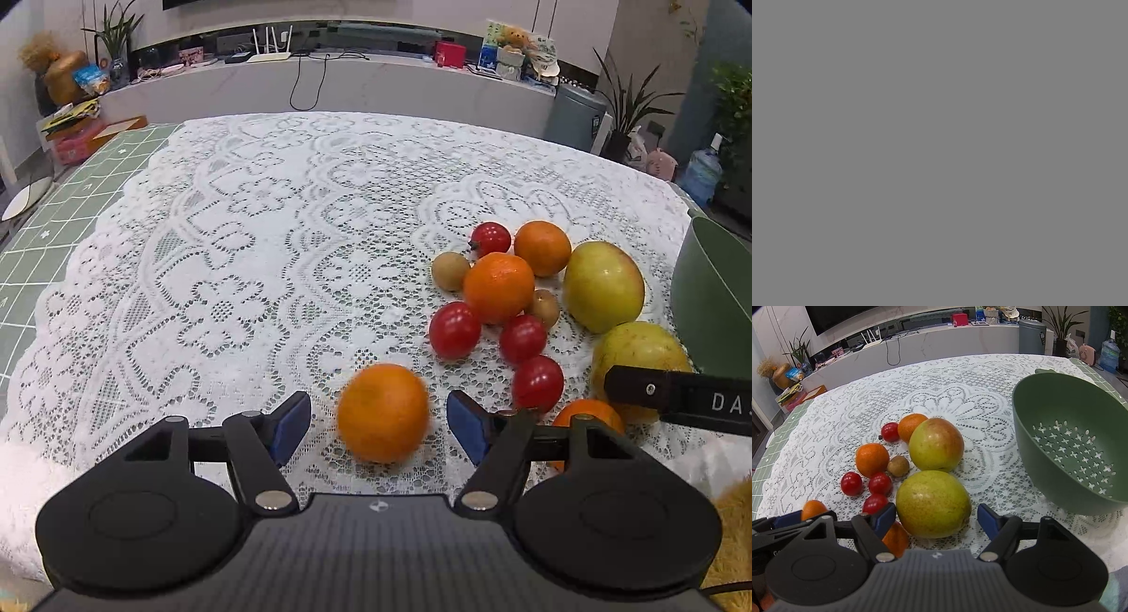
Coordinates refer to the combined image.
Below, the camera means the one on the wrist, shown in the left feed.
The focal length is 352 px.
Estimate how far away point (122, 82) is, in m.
1.22
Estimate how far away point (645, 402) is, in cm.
12.1
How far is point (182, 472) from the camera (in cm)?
6.2
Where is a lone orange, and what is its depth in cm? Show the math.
Location: (382, 414)
Edges: (335, 414), (430, 414)
Span in pixels = 430 − 335 = 95 px
Physical span ≈ 4.1 cm
Distance = focal length × physical span / span in pixels = 352 × 4.1 / 95 = 15.2 cm
